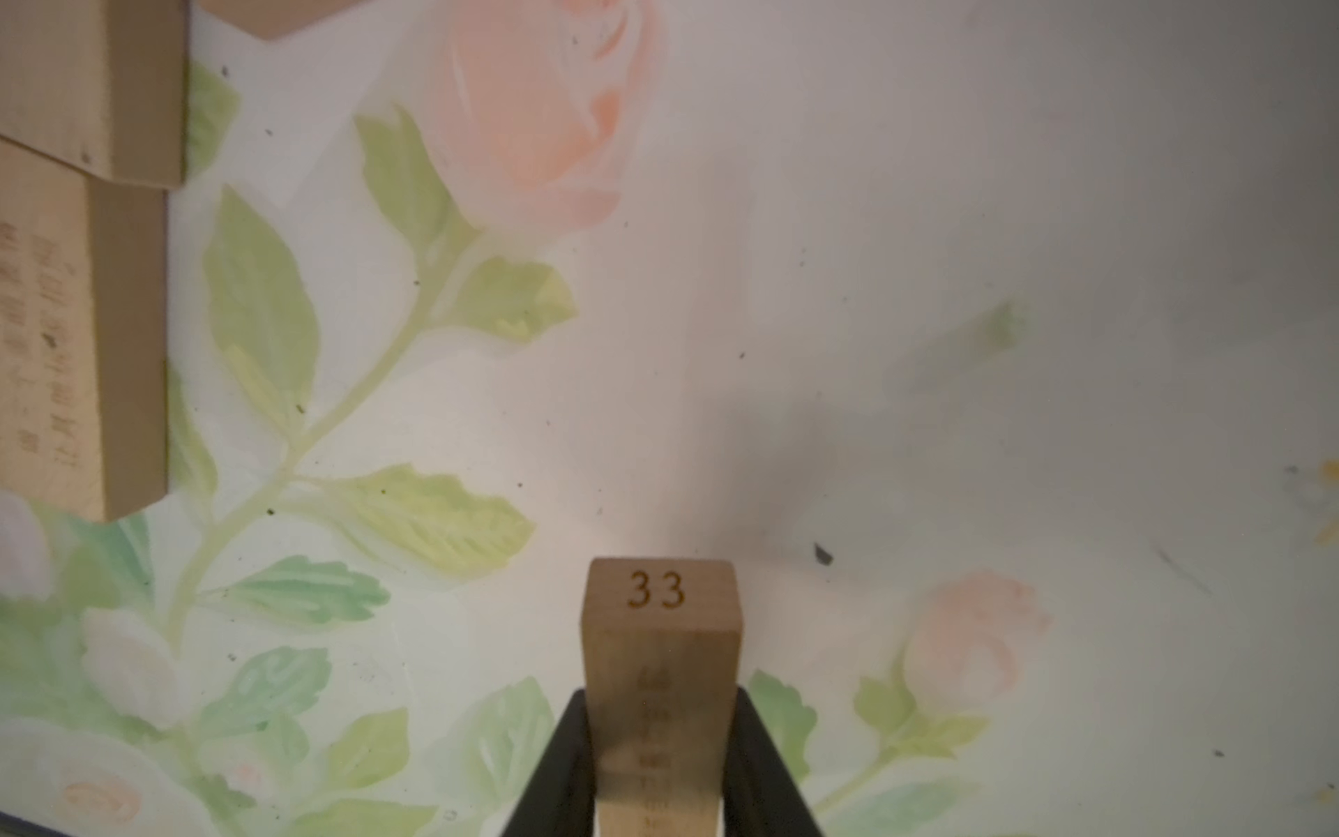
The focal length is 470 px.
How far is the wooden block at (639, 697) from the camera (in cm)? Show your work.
Real size ≈ 2.8 cm
Edges: (586, 697), (734, 697)
Apparent size = 734 - 586 = 148 px
Depth = focal length · real size / apparent size = 470 · 2.8 / 148 = 8.9 cm
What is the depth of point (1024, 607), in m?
0.127
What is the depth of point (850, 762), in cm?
15.0
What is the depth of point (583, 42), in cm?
9.0
